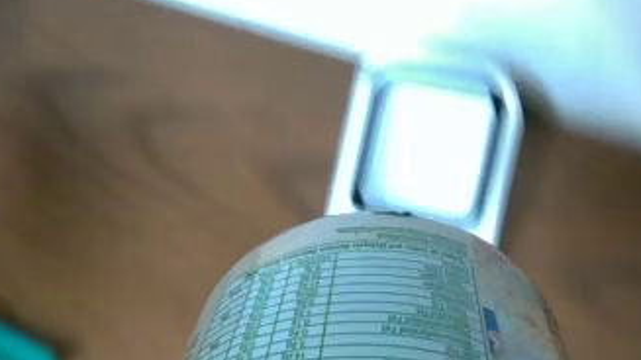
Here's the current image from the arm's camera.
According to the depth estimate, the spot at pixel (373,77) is 34.3 centimetres from the camera.
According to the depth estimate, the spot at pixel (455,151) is 33.0 centimetres from the camera.
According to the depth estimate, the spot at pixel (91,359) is 38.3 centimetres from the camera.
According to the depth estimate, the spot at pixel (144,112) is 44.9 centimetres from the camera.
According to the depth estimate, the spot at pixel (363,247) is 9.4 centimetres from the camera.
